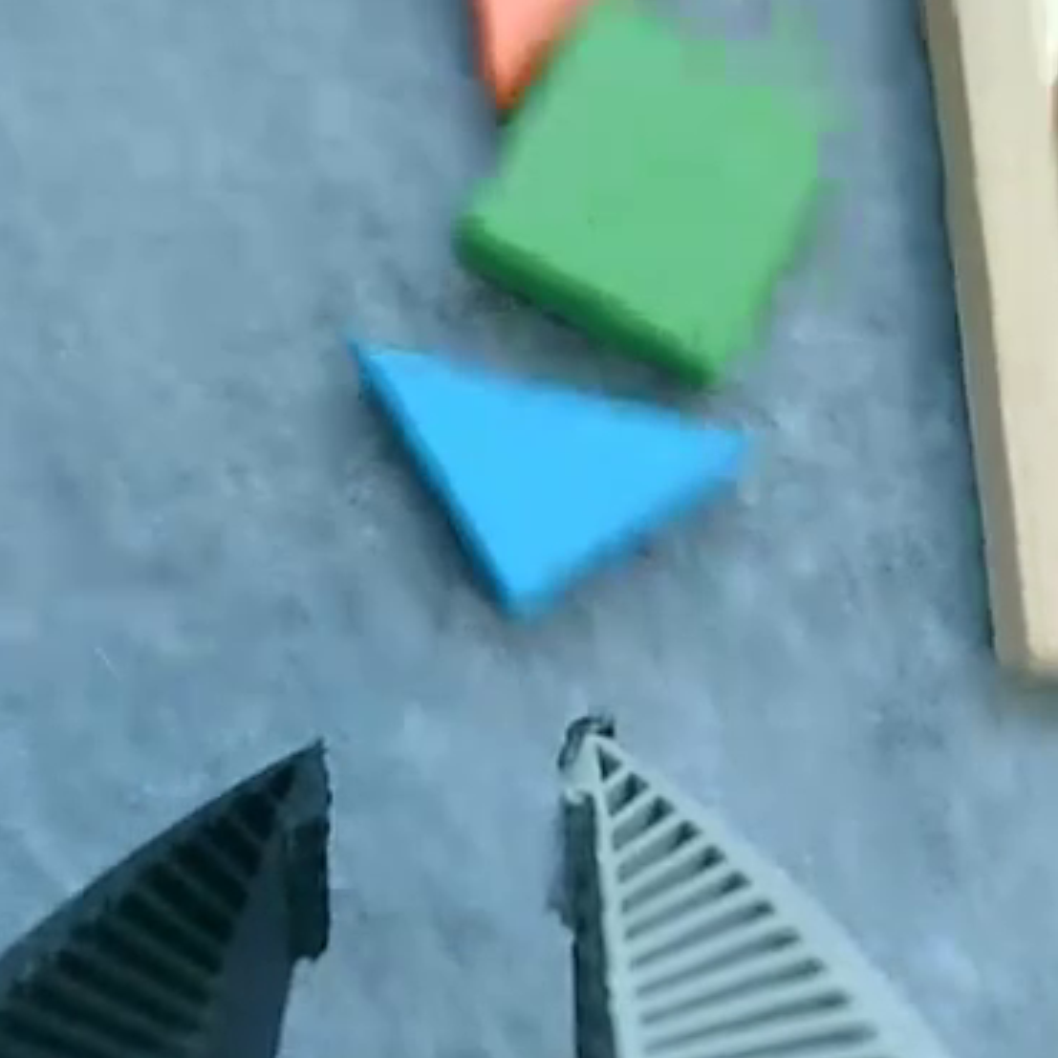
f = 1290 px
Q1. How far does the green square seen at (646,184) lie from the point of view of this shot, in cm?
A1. 14.6 cm.

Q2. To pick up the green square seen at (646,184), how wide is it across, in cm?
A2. 3.5 cm.

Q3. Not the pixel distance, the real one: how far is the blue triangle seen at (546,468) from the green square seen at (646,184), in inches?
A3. 1.3 in.

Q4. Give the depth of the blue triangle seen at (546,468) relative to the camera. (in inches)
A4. 5.7 in.

